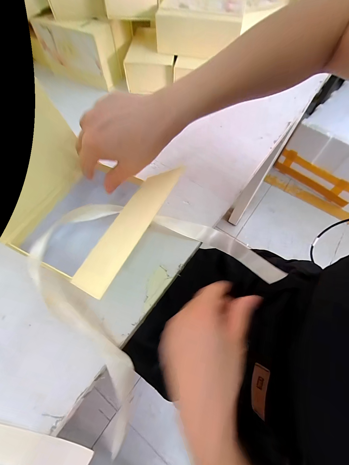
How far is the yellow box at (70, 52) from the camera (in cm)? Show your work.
Edge pixels: (31, 20), (120, 80)
Physical span ~ 23.7 cm
Span in pixels = sqrt((120 - 31)**2 + (80 - 20)**2) = 107 px
Focal length ~ 200 px
Distance = focal length * physical span / span in pixels = 200 * 23.7 / 107 = 44.3 cm
